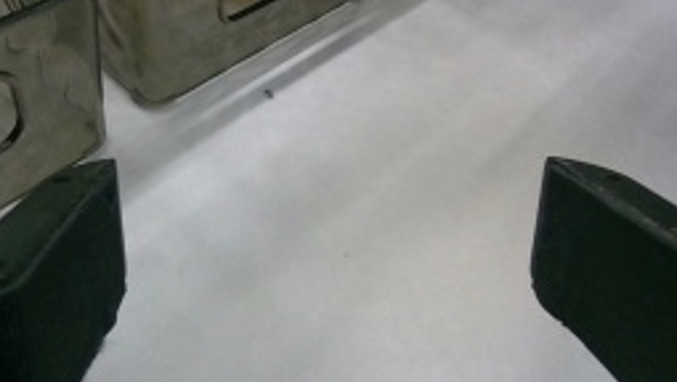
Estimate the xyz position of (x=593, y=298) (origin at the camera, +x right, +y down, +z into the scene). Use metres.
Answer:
(0.038, 0.016, 0.091)

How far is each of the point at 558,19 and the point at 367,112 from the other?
15.8 cm

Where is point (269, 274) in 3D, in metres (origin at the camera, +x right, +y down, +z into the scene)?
(-0.024, 0.029, 0.202)

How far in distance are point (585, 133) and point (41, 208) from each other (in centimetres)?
26.8

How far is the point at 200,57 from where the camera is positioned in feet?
0.743

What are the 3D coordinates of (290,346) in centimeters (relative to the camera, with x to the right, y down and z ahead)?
(-1.6, 5.0, 18.9)

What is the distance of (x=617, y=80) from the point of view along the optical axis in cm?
32.3

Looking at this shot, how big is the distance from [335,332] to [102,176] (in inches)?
4.88

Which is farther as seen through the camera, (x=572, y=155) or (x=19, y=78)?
(x=572, y=155)

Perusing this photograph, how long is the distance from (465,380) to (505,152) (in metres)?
0.110

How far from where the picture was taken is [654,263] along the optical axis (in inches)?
3.11

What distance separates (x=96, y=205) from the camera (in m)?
0.085

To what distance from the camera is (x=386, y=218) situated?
0.750 feet

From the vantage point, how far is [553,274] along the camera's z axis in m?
0.099

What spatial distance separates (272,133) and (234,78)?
0.035 m

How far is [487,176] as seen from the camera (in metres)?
0.256

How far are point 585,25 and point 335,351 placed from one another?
0.862 ft

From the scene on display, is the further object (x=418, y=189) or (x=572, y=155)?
(x=572, y=155)

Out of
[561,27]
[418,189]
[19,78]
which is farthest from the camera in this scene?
[561,27]

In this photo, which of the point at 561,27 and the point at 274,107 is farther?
the point at 561,27

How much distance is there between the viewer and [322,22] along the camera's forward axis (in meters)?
0.290

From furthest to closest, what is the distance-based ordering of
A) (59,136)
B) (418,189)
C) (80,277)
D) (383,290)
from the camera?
(418,189) > (383,290) > (59,136) > (80,277)

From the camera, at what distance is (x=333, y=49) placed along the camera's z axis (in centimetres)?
28.0
